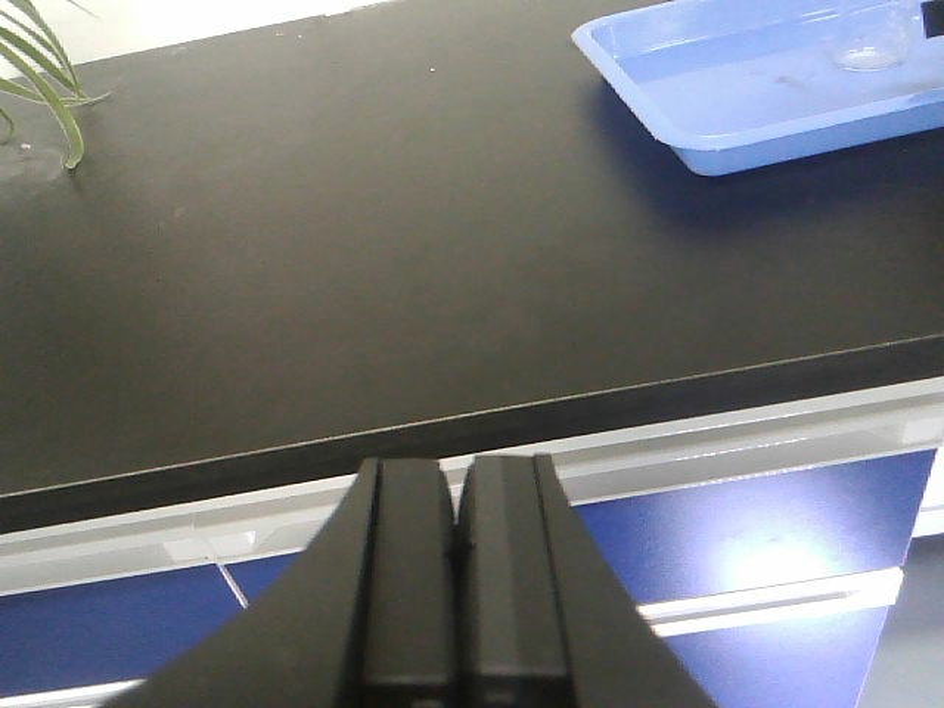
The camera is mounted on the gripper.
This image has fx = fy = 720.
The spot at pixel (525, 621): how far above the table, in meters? Approx. 0.141 meters
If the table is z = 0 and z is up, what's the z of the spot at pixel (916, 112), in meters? Approx. 0.023 meters
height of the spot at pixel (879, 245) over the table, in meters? Approx. 0.000 meters
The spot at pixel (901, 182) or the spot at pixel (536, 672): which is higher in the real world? The spot at pixel (536, 672)
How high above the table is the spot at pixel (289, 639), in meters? Approx. 0.151 meters
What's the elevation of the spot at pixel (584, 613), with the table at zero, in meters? Approx. 0.141 meters
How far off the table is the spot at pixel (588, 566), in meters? Approx. 0.138 meters
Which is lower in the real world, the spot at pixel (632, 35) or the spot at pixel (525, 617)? The spot at pixel (632, 35)
